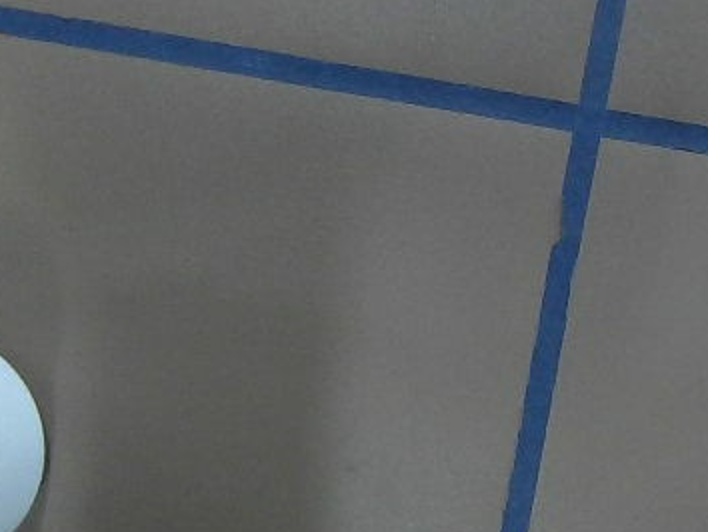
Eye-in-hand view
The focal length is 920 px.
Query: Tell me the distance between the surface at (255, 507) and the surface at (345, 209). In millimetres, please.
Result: approx. 113 millimetres
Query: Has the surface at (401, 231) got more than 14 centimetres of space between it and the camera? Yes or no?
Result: yes
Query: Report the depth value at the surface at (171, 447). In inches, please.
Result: approx. 13.5 inches
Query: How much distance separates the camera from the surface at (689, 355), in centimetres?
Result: approx. 32.2 centimetres
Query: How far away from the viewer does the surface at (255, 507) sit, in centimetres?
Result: approx. 34.0 centimetres
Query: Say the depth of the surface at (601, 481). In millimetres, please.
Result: approx. 327 millimetres
